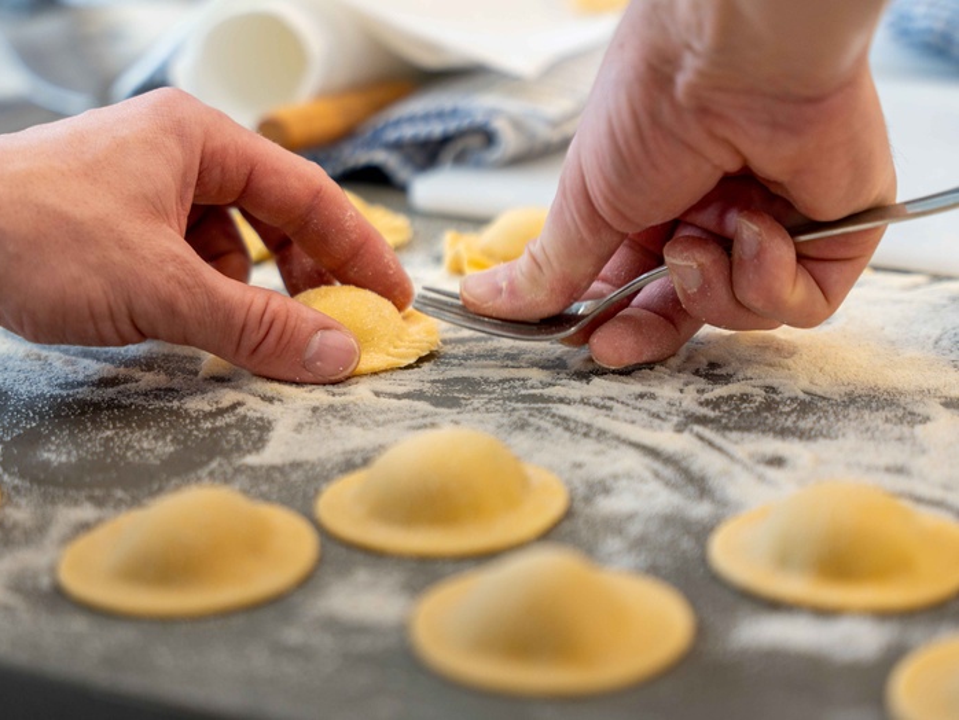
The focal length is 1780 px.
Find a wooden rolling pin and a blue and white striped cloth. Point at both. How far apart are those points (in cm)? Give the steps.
Wooden rolling pin: at (329, 114), depth: about 89.8 cm
Blue and white striped cloth: at (469, 122), depth: about 86.2 cm
Offset across the image: about 6.9 cm
Depth offset = 89.8 - 86.2 = 3.6 cm
Distance = sqrt(offset across the image^2 + depth offset^2) = sqrt(6.9^2 + 3.6^2) = 7.8 cm
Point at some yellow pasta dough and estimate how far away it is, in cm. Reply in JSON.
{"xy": [550, 624], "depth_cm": 45.3}
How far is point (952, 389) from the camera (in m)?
0.579
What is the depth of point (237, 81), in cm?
95.6
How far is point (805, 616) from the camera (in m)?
0.467
